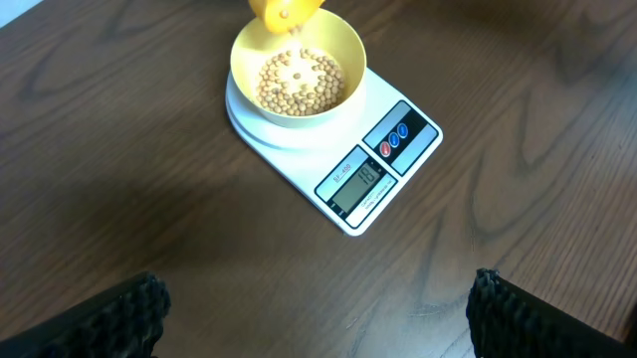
### Say how far the tool tip is from the display at (363, 179). [mm] A rough figure will do. Leave out the unit.
228

### Say how far the tool tip is from the bowl at (328, 34). [mm] A rough figure will do. Leave out the unit.
280

### Say how far the tool tip is from the scale at (350, 159). [mm] A rough figure will do. Leave out the unit.
233

